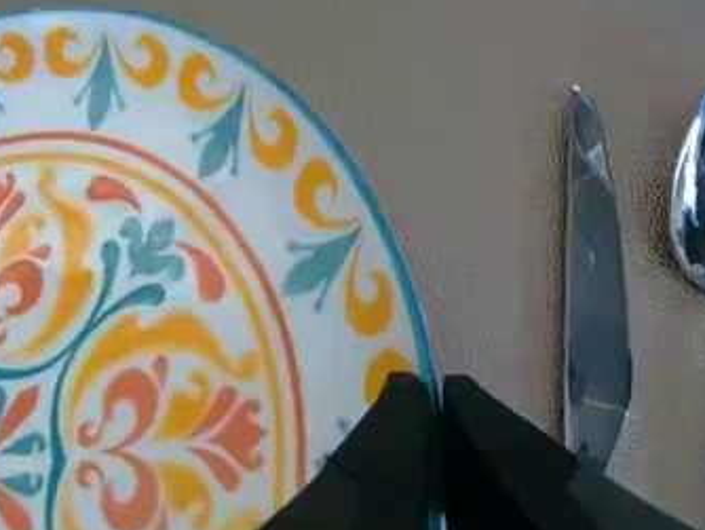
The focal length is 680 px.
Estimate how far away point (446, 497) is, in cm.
9.0
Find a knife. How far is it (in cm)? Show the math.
Position in the image: (596, 372)
Endpoints: (566, 277), (623, 277)
Size in pixels = 623 - 566 = 57 px
True size: about 1.5 cm
Depth = focal length * true size / size in pixels = 680 * 1.5 / 57 = 17.9 cm
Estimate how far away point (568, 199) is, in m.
0.183
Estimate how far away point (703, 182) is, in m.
0.176
